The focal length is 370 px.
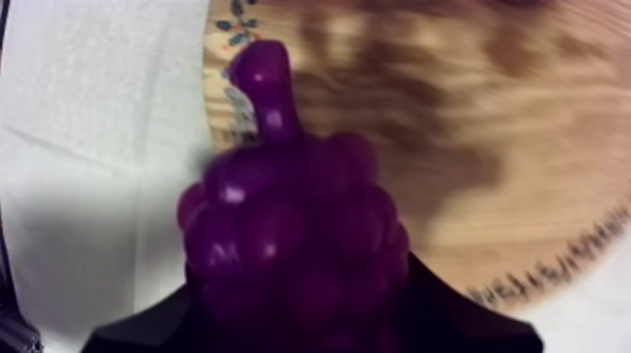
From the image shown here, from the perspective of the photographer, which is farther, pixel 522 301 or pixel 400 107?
pixel 522 301

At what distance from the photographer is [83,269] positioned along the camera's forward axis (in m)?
0.208

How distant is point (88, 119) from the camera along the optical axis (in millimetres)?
172

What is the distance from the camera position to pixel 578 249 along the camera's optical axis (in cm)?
18.7

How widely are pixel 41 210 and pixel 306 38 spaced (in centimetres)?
20.7

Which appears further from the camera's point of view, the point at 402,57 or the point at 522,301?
the point at 522,301

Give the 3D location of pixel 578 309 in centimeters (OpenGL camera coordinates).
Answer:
(19.1, -10.0, -21.5)

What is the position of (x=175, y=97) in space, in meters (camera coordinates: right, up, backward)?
(-0.075, 0.040, -0.168)

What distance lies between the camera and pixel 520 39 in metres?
0.155

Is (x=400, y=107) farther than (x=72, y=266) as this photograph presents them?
No

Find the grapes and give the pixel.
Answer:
(291,235)

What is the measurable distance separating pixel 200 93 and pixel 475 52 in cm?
13.5

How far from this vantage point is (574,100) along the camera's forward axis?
163 millimetres

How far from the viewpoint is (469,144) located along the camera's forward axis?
6.87 inches

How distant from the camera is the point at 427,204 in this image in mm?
185

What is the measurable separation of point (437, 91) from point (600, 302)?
218mm

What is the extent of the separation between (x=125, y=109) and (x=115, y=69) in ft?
0.074

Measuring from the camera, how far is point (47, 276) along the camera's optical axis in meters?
0.213
